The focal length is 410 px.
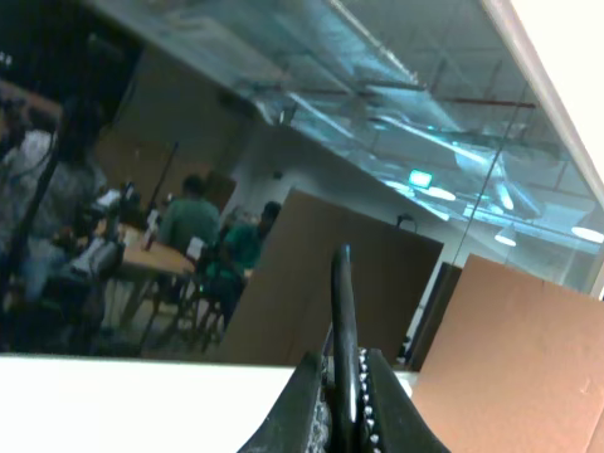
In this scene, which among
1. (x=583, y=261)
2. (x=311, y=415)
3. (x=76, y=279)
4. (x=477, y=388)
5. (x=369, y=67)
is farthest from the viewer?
(x=583, y=261)

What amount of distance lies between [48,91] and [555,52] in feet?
3.784

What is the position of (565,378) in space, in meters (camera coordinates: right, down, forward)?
(0.582, 0.336, 0.842)

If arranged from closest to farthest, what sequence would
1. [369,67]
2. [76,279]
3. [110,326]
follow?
[76,279], [110,326], [369,67]

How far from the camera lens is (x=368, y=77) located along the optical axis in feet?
2.655

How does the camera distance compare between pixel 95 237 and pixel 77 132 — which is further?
pixel 95 237

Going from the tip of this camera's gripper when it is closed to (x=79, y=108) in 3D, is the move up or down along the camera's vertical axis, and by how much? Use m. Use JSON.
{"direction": "up", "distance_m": 0.180}

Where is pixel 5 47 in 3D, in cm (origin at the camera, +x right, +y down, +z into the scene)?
(-32.1, -19.6, 47.8)

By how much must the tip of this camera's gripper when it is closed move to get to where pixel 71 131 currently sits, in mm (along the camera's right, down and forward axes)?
(-293, -152, 440)

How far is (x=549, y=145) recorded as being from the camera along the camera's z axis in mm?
1358

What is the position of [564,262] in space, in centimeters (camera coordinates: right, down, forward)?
(130.1, 17.8, 189.6)

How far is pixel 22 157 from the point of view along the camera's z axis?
1.681 feet

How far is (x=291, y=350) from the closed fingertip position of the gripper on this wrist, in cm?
80.5

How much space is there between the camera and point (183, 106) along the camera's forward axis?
61.1cm

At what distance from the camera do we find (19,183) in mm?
518

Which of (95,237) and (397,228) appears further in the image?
(397,228)

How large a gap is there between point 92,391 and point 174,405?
130 millimetres

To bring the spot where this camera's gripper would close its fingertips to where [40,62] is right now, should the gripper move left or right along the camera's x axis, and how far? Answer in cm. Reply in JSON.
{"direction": "left", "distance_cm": 30.7}

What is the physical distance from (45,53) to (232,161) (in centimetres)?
27.2

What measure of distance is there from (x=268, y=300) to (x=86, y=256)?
328mm

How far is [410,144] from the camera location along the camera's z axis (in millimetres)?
941

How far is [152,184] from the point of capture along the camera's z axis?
0.611 metres

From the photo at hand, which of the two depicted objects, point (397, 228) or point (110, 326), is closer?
point (110, 326)

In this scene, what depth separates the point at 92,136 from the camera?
21.67 inches

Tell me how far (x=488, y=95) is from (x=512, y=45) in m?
0.135

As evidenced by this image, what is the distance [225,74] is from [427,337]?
2.827 ft

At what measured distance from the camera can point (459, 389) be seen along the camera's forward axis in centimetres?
100.7
